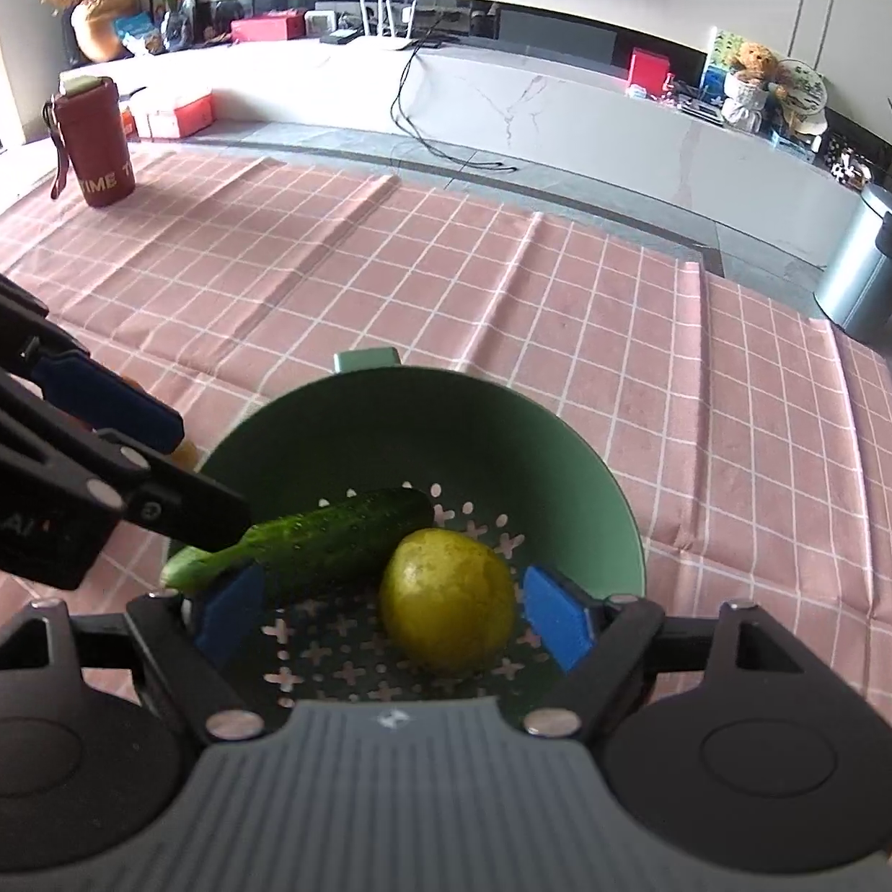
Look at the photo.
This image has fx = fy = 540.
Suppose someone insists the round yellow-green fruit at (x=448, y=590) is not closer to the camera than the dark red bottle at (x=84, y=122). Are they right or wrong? Wrong.
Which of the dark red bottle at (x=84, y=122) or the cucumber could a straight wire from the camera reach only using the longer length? The dark red bottle.
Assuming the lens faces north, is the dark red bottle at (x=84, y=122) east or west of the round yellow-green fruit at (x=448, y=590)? West.
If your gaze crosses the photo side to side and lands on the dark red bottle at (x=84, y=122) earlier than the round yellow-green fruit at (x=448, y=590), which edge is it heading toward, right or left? Right.
